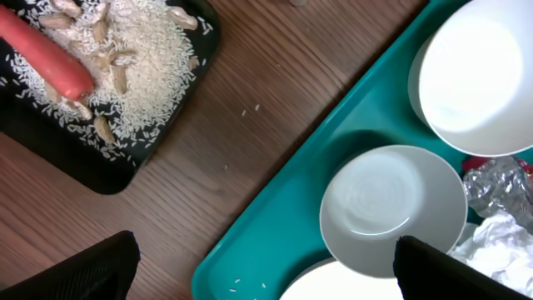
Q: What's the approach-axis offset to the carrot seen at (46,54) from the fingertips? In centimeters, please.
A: 16.7 cm.
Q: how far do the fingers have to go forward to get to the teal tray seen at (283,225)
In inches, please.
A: 5.8 in.
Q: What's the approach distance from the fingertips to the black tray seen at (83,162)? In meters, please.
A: 0.157 m.
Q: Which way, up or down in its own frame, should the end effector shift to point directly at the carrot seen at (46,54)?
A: Up.
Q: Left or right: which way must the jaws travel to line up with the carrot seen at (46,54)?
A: Left.
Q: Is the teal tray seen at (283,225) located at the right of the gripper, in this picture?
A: Yes.
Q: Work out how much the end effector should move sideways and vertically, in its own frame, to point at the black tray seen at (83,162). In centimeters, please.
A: 17.8 cm left; 5.3 cm down.
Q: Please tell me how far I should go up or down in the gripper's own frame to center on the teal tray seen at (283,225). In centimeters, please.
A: 12.0 cm down.
